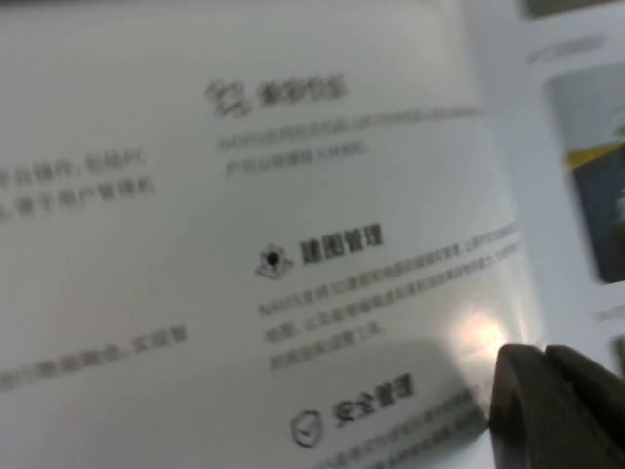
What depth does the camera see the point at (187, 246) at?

around 11.3cm

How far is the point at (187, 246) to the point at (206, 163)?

around 1.8cm

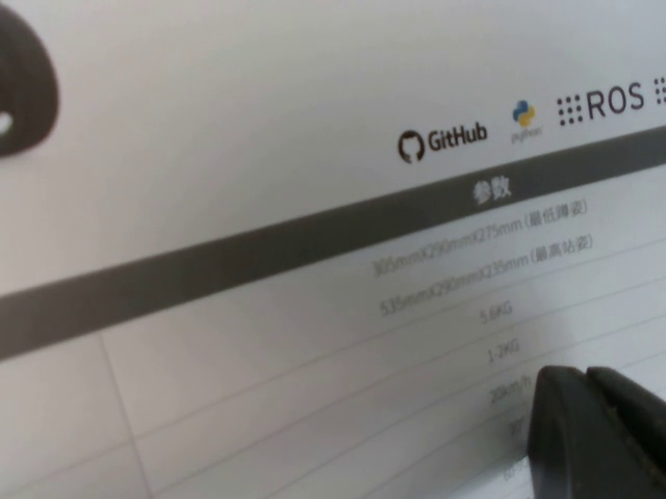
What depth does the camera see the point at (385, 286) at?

around 12.6cm

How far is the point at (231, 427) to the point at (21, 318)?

around 3.9cm

